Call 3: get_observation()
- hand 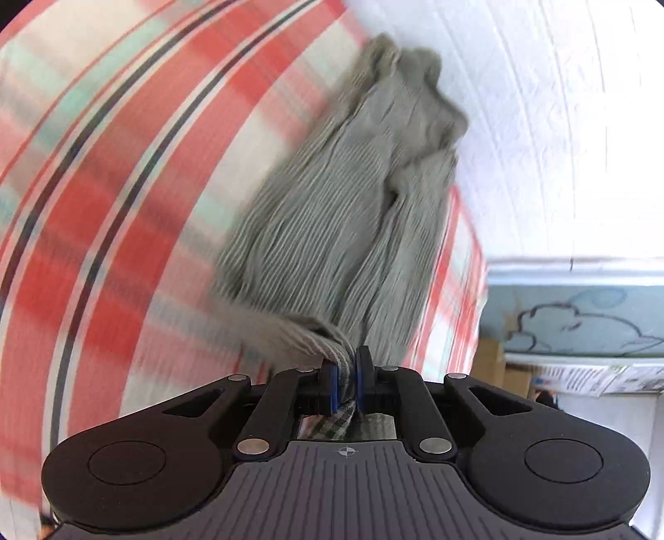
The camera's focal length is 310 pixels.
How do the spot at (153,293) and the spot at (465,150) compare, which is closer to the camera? spot at (153,293)
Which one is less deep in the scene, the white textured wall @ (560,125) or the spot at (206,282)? spot at (206,282)
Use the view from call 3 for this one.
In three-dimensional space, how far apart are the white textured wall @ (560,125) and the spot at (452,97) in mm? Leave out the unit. 215
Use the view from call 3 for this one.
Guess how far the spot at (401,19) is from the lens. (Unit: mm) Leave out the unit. 357
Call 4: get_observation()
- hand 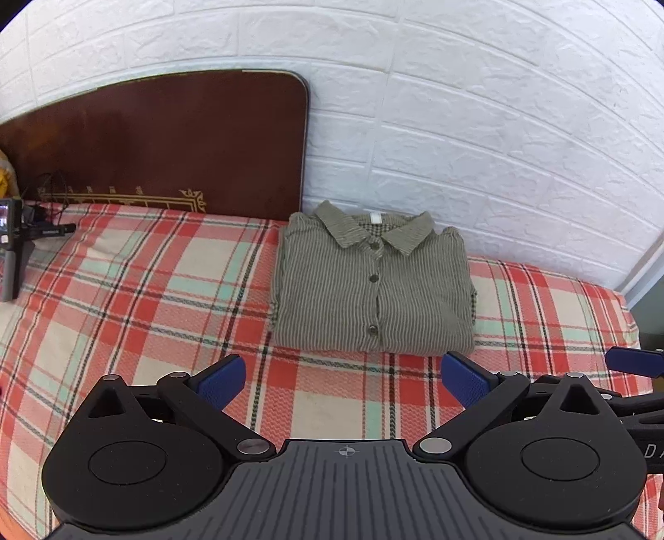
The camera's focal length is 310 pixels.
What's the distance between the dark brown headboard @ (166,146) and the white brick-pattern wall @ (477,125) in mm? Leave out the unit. 460
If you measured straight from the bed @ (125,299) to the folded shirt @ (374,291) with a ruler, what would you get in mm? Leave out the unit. 346
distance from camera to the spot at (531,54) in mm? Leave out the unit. 256
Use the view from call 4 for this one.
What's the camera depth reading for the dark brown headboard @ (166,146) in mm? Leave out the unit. 396
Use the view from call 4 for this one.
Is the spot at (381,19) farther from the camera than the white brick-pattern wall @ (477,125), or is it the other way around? white brick-pattern wall @ (477,125)
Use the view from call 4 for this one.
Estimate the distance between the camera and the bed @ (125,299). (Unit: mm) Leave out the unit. 361
